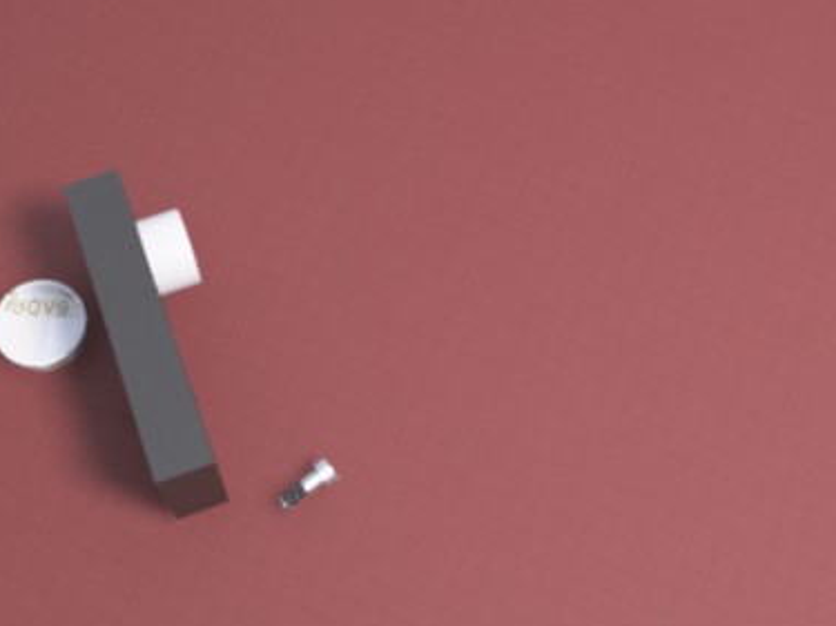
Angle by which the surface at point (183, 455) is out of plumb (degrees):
90
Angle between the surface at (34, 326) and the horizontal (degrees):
0
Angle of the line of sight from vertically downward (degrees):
22
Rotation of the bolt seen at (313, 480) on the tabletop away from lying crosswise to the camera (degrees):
39
